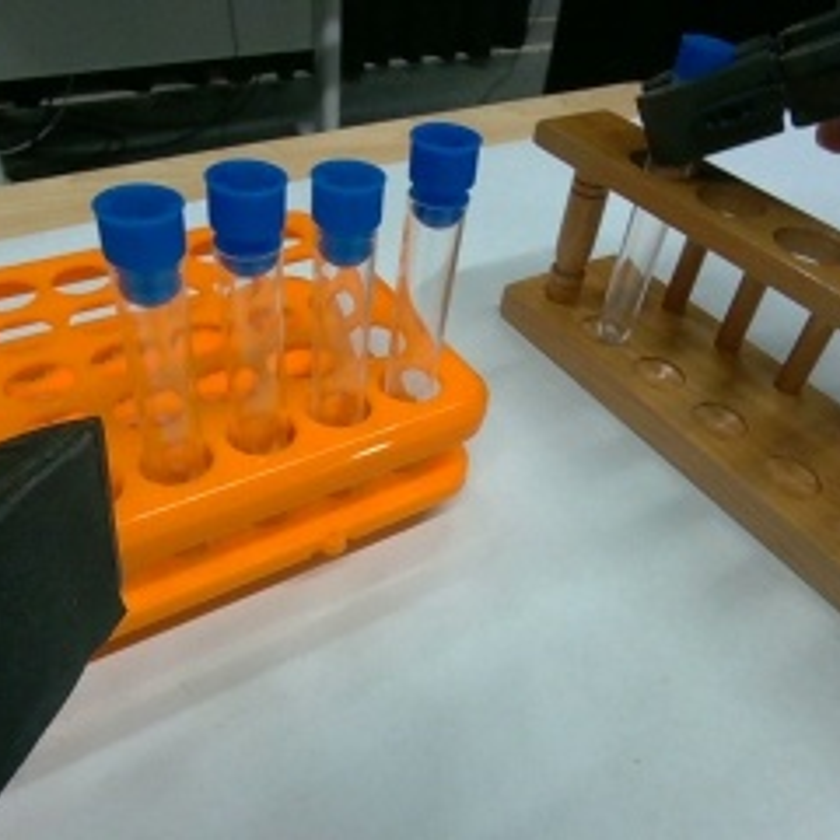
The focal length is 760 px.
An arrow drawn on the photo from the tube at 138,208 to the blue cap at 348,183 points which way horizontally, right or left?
right
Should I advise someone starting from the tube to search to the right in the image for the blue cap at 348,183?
yes
